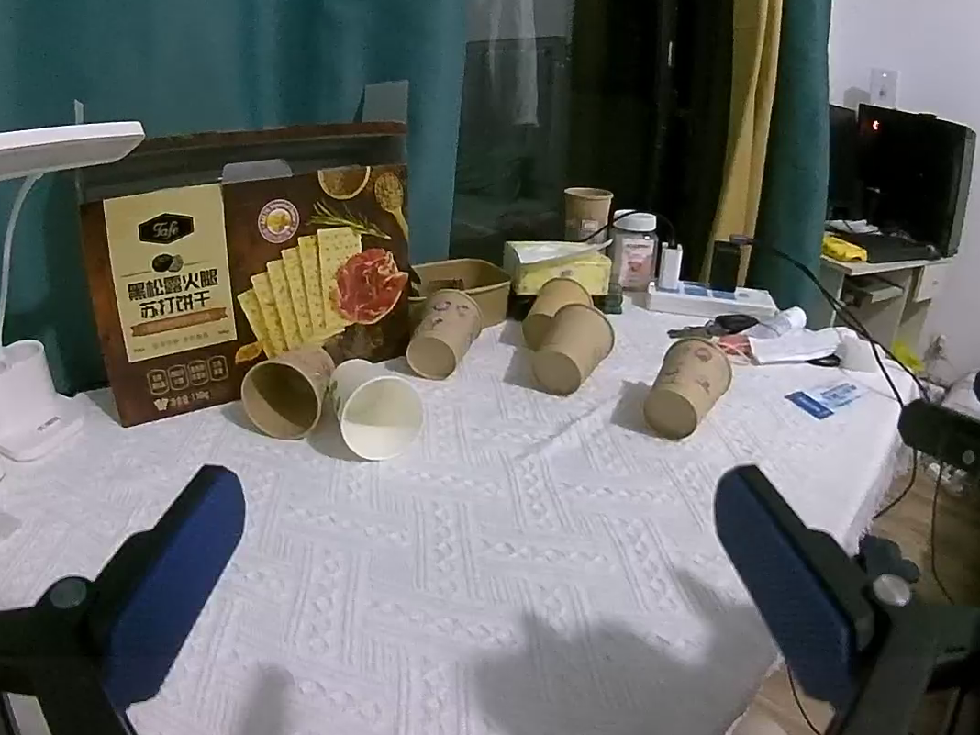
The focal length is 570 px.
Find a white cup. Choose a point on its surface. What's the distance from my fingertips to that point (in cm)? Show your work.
Where the fingertips would meet: at (476, 454), depth: about 13.1 cm
White cup: at (379, 407), depth: about 45.0 cm
Forward = object depth - fingertip depth = 45.0 - 13.1 = 31.9 cm
Right of the fingertips: about -7.9 cm
Down from the fingertips: about 4.7 cm
Straight-line distance = sqrt(forward^2 + right^2 + down^2) = sqrt(31.9^2 + (-7.9)^2 + 4.7^2) = 33.2 cm
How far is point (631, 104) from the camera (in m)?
1.289
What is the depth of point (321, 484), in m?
0.416
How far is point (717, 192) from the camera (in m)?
1.162
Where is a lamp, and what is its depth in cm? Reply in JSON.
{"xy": [27, 419], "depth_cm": 40.1}
